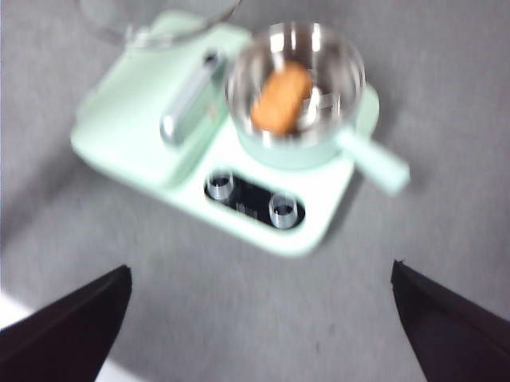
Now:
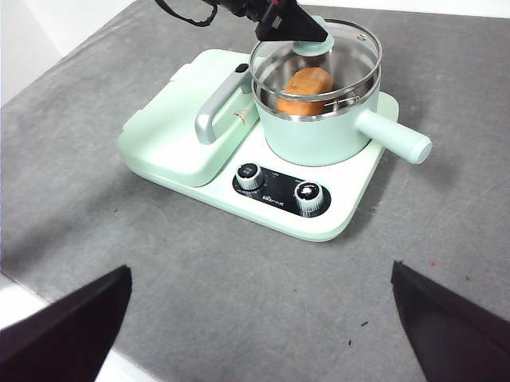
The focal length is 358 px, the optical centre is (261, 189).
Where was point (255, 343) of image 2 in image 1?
[229, 350]
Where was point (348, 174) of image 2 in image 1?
[323, 184]
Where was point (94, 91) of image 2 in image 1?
[37, 44]
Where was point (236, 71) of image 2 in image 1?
[203, 57]
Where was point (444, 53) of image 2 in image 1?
[432, 24]
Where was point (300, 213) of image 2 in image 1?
[274, 227]
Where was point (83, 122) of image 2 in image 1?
[28, 86]
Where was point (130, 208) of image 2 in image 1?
[94, 200]
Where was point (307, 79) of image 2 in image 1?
[284, 86]
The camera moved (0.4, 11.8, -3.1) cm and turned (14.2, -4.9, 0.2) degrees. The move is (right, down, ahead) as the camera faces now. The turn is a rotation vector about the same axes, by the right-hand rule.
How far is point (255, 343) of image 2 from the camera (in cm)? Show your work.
In image 1: (229, 350)
Lens distortion: small
With the camera's turn undone = (229, 350) rotated by (-14.2, 4.9, -0.2) degrees = (258, 472)
Disparity in y = 472 - 343 = 129 px
Pixels from centre = 472 - 189 = 283 px
Depth = (focal length * move down - pixels from centre * move ahead) / disparity = (358 * 11.8 - 283 * (-3.1)) / 129 = (4224.4 - (-877.3)) / 129 = 5101.7 / 129 = 39.5 cm
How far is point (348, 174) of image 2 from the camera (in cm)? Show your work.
In image 1: (323, 184)
Lens distortion: small
With the camera's turn undone = (323, 184) rotated by (-14.2, 4.9, -0.2) degrees = (358, 275)
Disparity in y = 275 - 174 = 101 px
Pixels from centre = 275 - 189 = 86 px
Depth = (focal length * move down - pixels from centre * move ahead) / disparity = (358 * 11.8 - 86 * (-3.1)) / 101 = (4224.4 - (-266.6)) / 101 = 4491 / 101 = 44.5 cm
